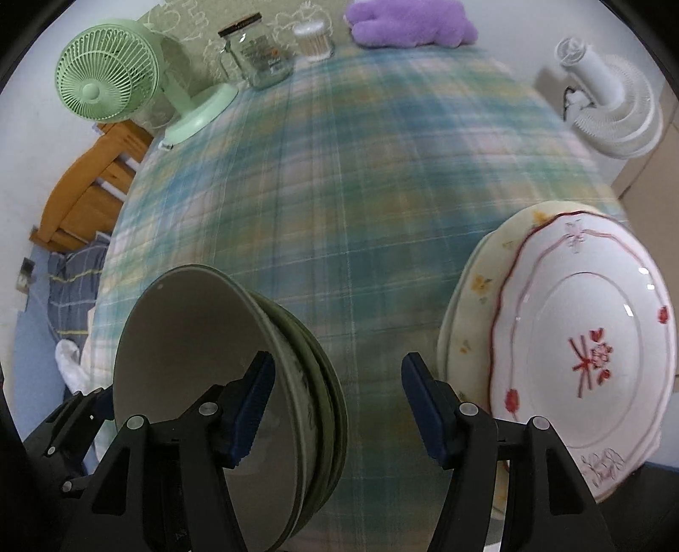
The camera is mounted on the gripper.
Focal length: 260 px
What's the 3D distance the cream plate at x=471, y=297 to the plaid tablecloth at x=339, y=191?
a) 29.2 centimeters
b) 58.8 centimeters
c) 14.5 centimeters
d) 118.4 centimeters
c)
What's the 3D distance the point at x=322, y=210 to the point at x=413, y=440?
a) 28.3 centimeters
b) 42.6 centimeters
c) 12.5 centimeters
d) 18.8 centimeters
d)
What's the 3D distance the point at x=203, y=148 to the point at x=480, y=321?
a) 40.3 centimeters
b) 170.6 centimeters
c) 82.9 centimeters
a)
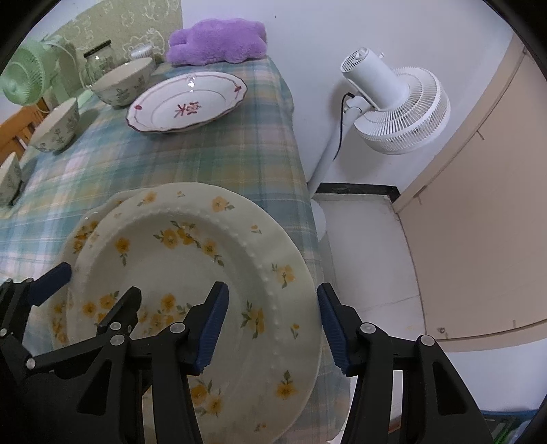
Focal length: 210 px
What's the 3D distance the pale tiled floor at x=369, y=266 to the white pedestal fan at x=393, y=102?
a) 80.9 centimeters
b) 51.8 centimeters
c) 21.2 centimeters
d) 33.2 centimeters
a)
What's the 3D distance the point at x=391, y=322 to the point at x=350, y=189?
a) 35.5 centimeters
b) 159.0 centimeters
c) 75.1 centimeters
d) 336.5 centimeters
c)
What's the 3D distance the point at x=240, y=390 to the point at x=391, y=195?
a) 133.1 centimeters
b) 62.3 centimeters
a)
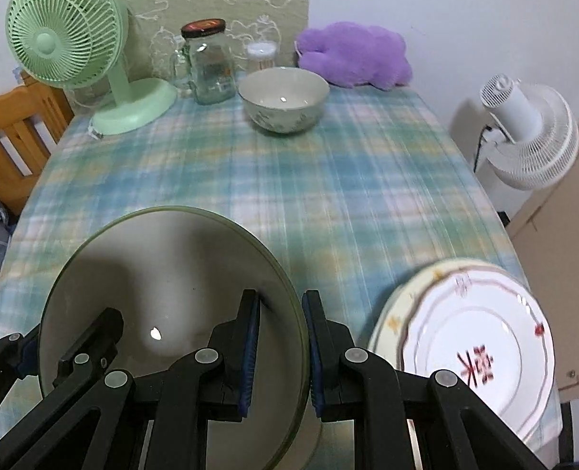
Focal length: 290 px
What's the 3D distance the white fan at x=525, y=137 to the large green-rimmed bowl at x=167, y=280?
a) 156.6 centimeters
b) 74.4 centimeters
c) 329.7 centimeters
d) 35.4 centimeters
b)
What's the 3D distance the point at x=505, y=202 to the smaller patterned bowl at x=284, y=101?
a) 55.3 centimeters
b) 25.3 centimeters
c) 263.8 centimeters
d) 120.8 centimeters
d)
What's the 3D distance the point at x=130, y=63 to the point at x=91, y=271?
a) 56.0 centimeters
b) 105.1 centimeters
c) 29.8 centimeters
a)
